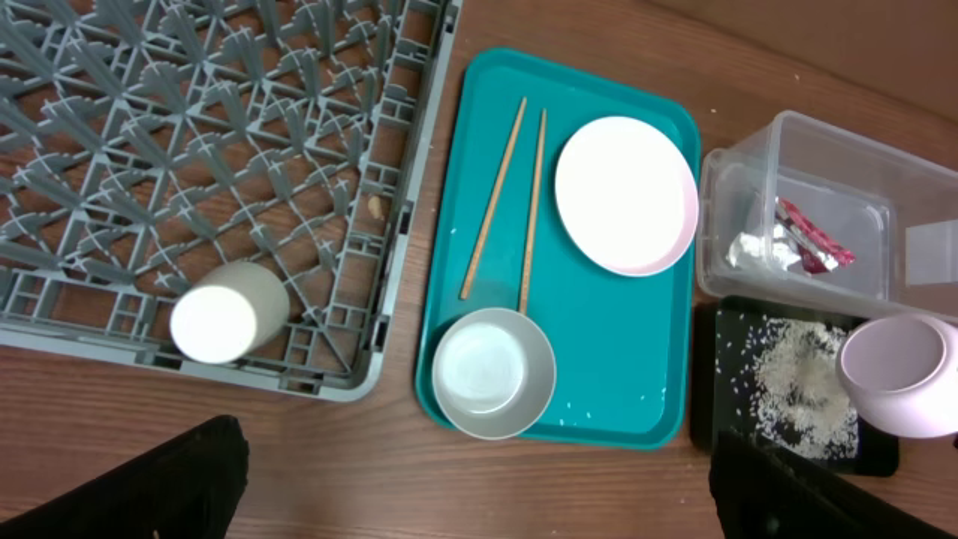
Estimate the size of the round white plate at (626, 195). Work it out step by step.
True span: about 18.6 cm
Edges: (569, 139), (683, 252)
Span in the image = sqrt((683 - 569)^2 + (252 - 139)^2) = 161 px
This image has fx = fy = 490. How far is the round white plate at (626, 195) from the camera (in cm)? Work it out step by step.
Depth = focal length * true span / span in the image = 490 * 18.6 / 161 = 56.6 cm
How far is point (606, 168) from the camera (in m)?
0.565
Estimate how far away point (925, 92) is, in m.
0.719
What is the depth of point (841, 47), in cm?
65.6
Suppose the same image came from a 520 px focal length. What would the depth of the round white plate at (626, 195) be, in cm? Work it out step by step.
Depth = focal length * true span / span in the image = 520 * 18.6 / 161 = 60.1 cm
